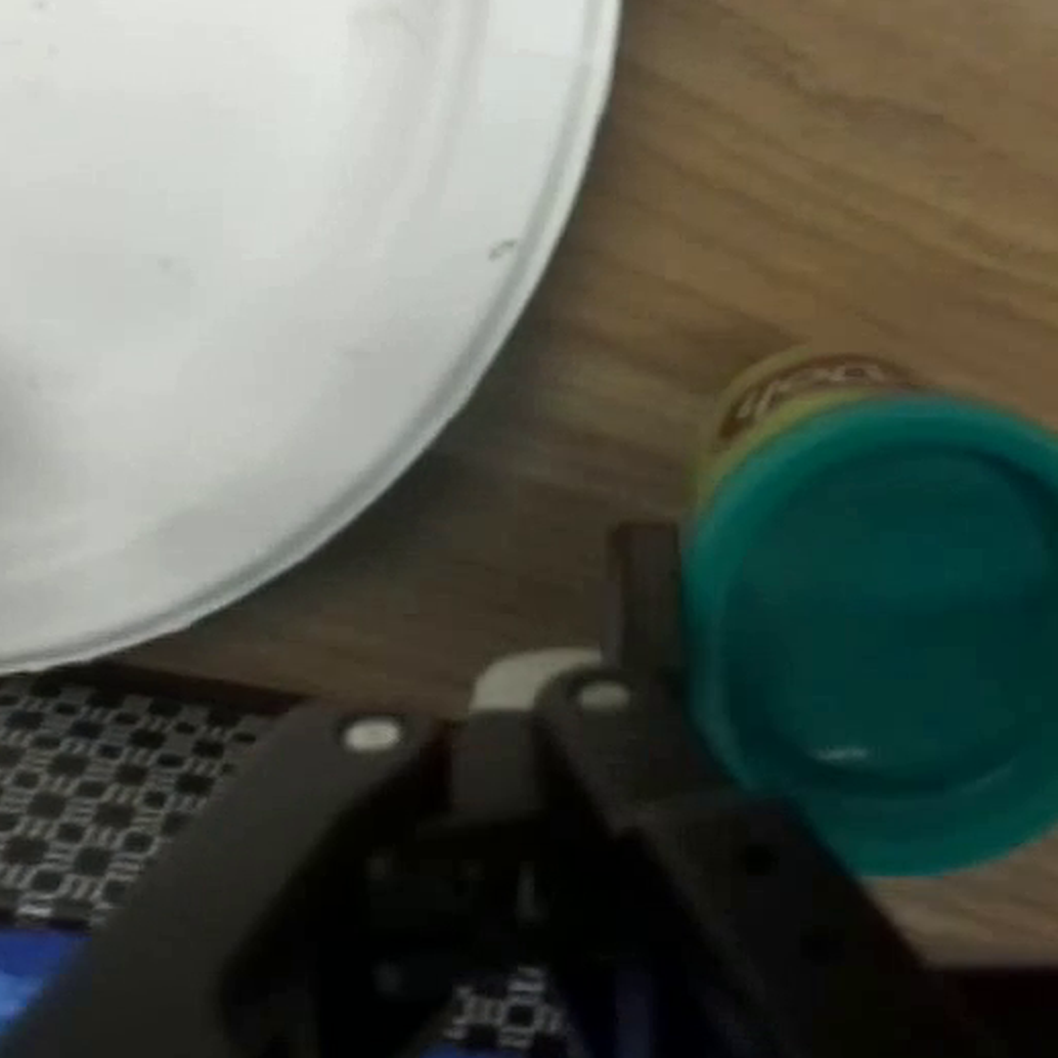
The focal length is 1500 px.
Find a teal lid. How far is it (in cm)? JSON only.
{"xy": [911, 571], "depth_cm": 15.6}
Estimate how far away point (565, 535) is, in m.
0.232
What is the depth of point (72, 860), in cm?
18.9
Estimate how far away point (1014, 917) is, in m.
0.257
